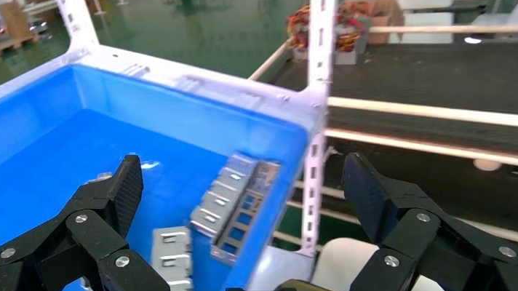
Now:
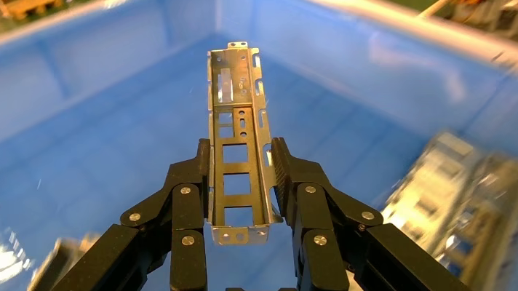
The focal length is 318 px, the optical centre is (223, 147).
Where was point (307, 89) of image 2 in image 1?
[153, 140]
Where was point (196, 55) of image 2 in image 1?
[66, 132]
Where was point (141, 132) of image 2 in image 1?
[26, 198]
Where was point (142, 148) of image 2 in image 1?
[28, 209]
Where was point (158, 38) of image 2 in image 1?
[32, 124]
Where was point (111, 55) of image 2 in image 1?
out of view
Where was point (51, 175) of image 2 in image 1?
out of view
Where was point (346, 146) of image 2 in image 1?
[180, 175]
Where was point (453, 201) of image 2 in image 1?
[239, 193]
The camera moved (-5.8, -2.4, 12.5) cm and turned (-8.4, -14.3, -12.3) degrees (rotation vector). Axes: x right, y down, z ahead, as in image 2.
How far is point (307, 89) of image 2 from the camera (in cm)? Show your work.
In image 1: (153, 140)
Lens distortion: small
Without the rotation = (153, 140) rotated by (8.4, 14.3, 12.3) degrees = (241, 87)
Shift in x = 241 - 307 = -66 px
Pixels from centre = 241 - 223 = 18 px
Depth = (focal length × move right - pixels from centre × move ahead) / shift = (318 × (-5.8) - 18 × 12.5) / (-66) = (-1844.4 - 225) / (-66) = -2069.4 / (-66) = 31.4 cm
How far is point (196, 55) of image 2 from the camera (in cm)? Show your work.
In image 1: (66, 132)
Lens distortion: small
Without the rotation = (66, 132) rotated by (8.4, 14.3, 12.3) degrees = (164, 65)
Shift in x = 164 - 196 = -32 px
Pixels from centre = 164 - 223 = -59 px
Depth = (focal length × move right - pixels from centre × move ahead) / shift = (318 × (-5.8) - (-59) × 12.5) / (-32) = (-1844.4 - (-737.5)) / (-32) = -1106.9 / (-32) = 34.6 cm
